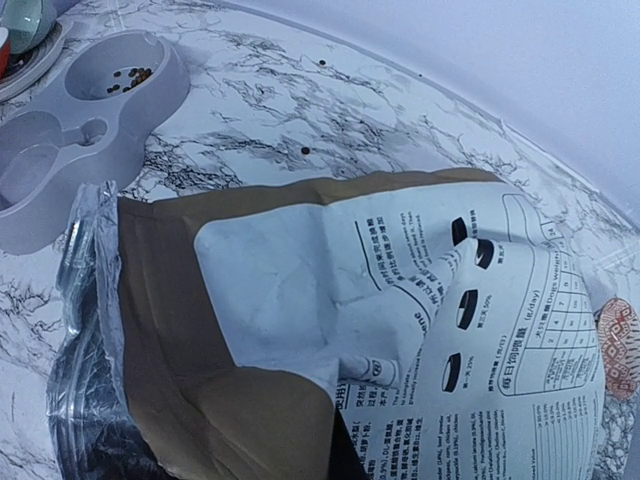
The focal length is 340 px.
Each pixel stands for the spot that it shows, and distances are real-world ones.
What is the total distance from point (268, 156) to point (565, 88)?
0.425m

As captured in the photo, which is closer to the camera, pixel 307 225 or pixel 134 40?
pixel 307 225

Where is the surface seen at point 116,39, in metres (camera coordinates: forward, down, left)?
(0.332, -0.245, 0.242)

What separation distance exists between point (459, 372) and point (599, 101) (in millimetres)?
465

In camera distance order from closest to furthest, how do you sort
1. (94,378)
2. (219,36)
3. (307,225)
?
(94,378) < (307,225) < (219,36)

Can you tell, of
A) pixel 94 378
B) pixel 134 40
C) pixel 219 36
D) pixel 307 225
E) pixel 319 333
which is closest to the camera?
pixel 94 378

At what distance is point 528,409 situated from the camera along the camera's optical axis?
0.511 feet

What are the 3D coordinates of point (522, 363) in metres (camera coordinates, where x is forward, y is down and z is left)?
(0.164, 0.072, -0.121)

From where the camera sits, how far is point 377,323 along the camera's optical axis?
15.1 centimetres

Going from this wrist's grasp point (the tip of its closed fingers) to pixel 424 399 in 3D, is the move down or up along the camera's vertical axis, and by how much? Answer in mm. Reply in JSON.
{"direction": "down", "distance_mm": 31}

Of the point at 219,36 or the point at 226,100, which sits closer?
the point at 226,100

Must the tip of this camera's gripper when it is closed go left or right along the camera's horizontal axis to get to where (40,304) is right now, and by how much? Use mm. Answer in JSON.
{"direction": "left", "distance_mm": 251}

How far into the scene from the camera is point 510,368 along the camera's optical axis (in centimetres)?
16.4

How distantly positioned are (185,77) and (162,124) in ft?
0.220

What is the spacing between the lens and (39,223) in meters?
0.250

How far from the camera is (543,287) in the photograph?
0.550 feet

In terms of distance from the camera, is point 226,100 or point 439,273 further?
point 226,100

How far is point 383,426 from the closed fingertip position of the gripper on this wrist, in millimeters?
75

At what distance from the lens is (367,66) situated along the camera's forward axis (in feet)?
1.426

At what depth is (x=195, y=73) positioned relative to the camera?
0.382 meters

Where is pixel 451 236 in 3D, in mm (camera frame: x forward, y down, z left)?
(173, 0, -74)

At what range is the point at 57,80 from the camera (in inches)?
11.34

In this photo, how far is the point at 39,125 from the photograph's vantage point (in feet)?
0.921

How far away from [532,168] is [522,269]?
1.103ft

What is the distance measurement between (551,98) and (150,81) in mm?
524

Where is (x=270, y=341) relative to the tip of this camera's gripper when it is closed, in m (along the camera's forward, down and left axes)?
(0.038, -0.011, 0.017)
